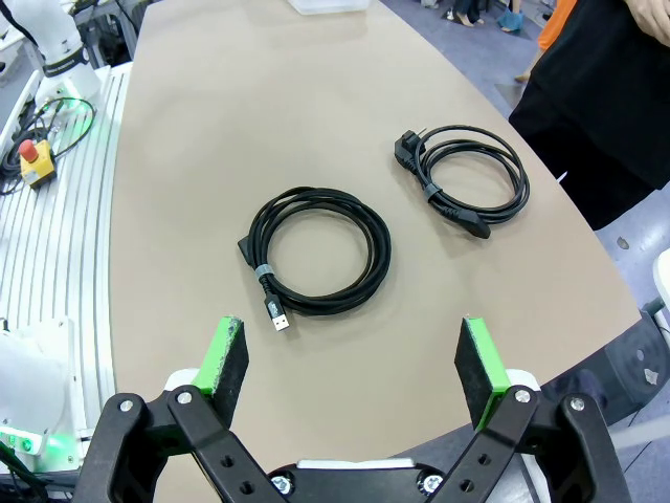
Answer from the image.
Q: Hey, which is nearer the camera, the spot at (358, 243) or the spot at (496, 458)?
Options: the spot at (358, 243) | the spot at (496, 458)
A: the spot at (496, 458)
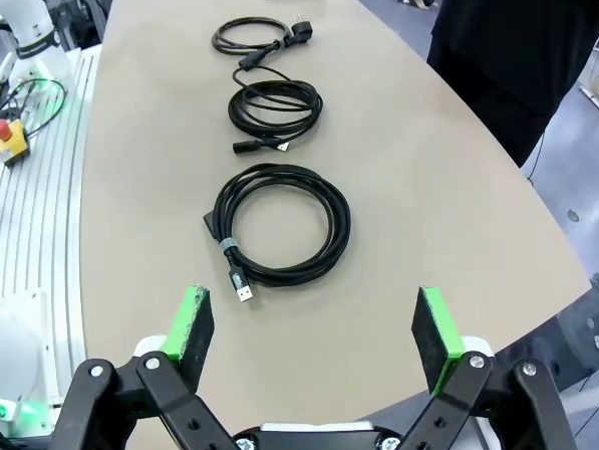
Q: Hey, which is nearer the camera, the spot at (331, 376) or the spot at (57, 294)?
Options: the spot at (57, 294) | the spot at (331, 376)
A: the spot at (331, 376)
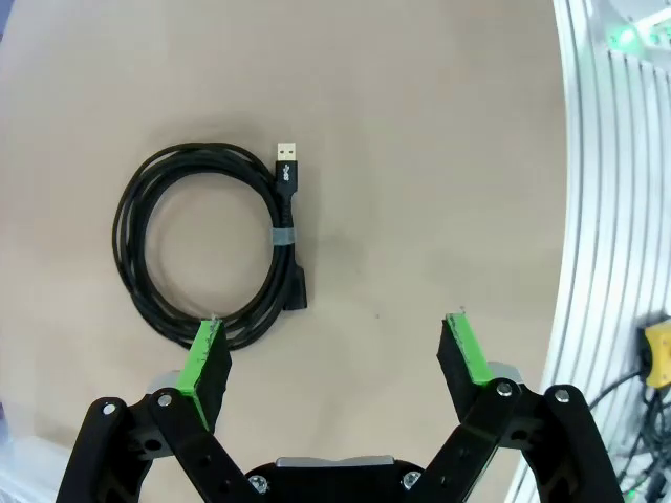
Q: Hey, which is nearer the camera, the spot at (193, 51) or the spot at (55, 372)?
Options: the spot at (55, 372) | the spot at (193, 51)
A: the spot at (193, 51)
